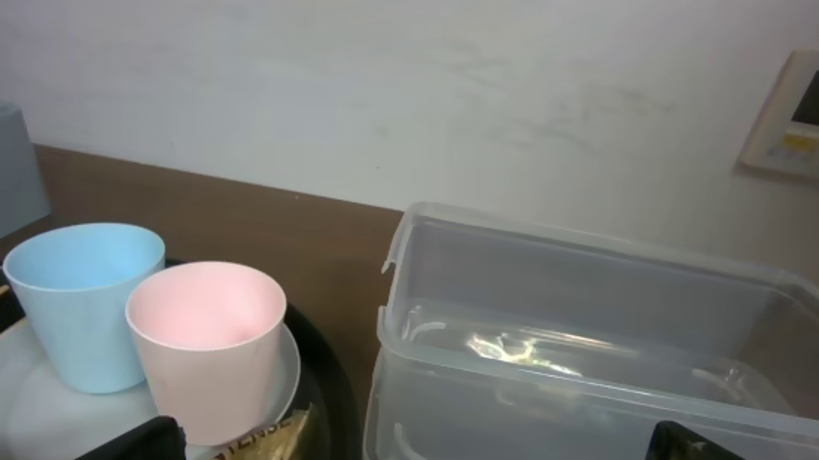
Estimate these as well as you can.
Operator: Compared with the pink cup located at (206, 307), is the blue cup located at (75, 270) further right or left in the photo?
Robot: Left
Operator: Is the pink cup located at (206, 307) too broad to fit between fingers with a 4.3 cm opening? (yes/no)
Robot: Yes
